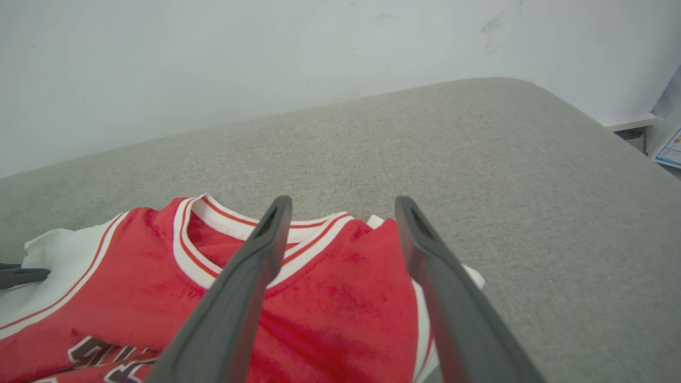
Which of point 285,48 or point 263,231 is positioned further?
point 285,48

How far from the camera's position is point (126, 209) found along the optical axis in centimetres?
26.7

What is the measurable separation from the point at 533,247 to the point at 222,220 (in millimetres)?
244

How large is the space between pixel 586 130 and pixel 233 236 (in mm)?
362

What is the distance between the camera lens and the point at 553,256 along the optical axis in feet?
0.554

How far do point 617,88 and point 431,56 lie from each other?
484 millimetres

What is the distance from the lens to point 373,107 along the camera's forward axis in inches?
13.93

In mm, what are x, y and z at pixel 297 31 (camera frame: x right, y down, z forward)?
(-74, -283, 464)

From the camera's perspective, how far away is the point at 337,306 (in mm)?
145

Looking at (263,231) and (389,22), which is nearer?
(263,231)

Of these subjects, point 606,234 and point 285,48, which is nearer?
point 606,234

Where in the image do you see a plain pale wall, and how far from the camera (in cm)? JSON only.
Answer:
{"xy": [213, 64], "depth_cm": 48.8}

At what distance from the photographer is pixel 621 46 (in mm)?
513

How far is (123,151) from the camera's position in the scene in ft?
1.280

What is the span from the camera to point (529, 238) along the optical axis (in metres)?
0.181

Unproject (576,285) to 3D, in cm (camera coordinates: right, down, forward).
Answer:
(14.8, 6.1, 15.4)

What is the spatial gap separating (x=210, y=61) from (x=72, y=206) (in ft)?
1.091

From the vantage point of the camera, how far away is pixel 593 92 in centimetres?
58.0
